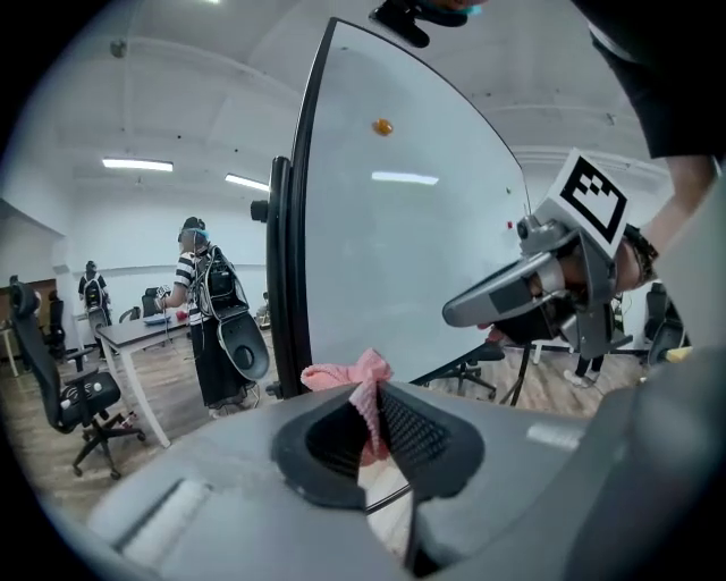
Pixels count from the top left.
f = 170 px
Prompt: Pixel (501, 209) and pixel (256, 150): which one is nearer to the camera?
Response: pixel (501, 209)

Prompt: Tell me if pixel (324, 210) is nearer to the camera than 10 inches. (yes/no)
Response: yes

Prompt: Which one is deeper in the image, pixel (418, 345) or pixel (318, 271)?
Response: pixel (418, 345)

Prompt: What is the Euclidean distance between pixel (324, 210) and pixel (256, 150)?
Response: 138.2 inches

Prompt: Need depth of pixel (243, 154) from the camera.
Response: 82.9 inches

